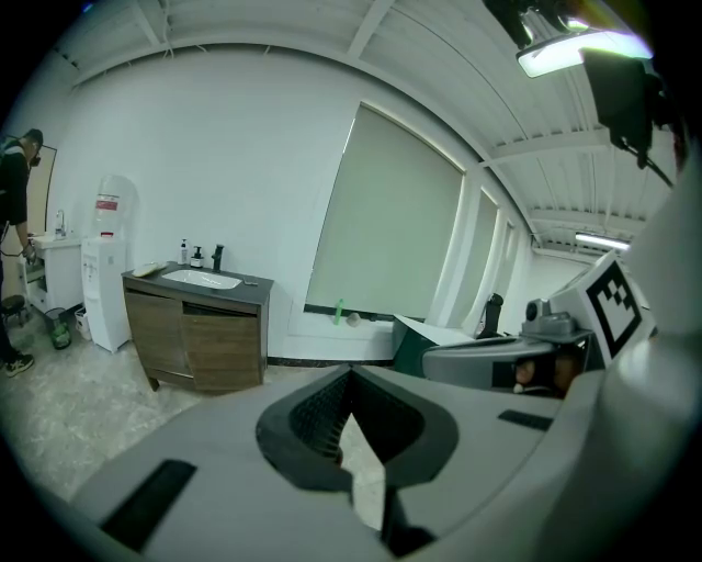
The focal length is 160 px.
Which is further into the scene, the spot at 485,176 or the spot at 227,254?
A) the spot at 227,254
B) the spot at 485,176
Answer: B
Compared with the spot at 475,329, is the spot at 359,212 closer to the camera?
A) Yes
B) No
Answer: A
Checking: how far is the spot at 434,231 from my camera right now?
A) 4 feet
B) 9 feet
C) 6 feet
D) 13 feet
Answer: C
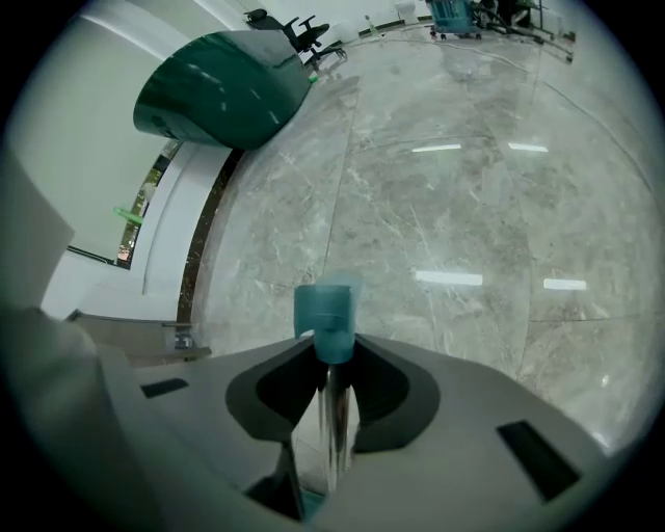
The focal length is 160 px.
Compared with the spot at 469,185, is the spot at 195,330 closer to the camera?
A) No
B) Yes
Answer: A
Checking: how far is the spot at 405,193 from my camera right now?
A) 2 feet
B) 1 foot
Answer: B
